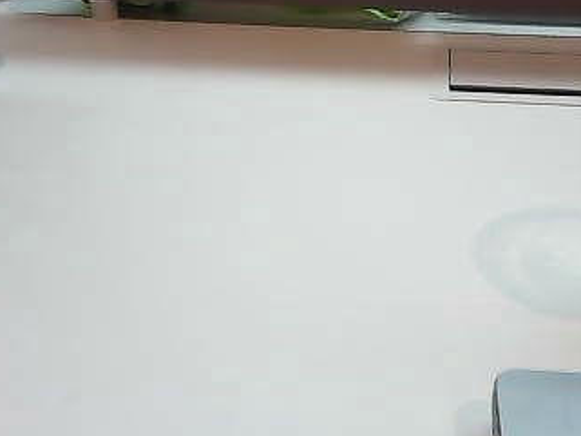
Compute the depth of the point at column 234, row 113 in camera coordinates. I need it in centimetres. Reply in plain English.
I'd say 57.9 cm.
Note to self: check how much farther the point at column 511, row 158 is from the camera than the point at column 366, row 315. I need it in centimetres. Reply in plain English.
13.0 cm, approximately.
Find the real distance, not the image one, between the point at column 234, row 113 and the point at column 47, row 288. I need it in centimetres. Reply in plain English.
About 21.5 cm.
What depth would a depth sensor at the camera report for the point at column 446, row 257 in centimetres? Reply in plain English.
Maybe 41.8 cm.
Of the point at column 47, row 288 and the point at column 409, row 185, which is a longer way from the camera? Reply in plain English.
The point at column 409, row 185 is farther.
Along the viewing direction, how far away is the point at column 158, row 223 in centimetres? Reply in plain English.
Looks like 45.7 cm.
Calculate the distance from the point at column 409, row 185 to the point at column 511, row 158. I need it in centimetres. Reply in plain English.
About 7.6 cm.
